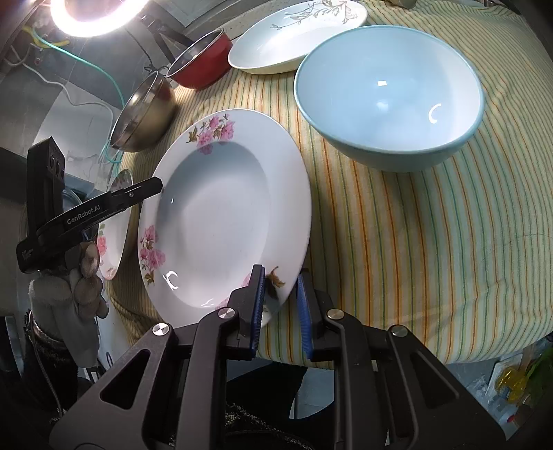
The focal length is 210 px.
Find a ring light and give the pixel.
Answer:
(90, 15)

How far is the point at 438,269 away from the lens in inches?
4.01

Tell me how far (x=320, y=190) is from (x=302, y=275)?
6.5 centimetres

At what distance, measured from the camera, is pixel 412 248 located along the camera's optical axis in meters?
0.113

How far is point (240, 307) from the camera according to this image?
0.280 feet

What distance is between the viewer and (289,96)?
0.180 meters

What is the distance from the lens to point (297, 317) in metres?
0.138

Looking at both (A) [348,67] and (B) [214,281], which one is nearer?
(A) [348,67]

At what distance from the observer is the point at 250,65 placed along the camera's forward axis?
7.96 inches

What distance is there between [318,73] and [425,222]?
0.115m

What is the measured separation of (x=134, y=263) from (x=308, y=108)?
0.301 meters

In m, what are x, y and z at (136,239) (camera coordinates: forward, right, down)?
(0.234, -0.183, 0.026)

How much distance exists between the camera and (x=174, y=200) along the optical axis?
20.5cm

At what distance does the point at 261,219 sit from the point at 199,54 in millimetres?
223

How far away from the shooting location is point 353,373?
0.158ft

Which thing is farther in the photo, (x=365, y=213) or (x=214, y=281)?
(x=214, y=281)

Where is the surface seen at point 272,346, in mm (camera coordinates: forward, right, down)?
(142, -4, 96)

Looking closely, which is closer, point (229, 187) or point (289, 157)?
point (289, 157)
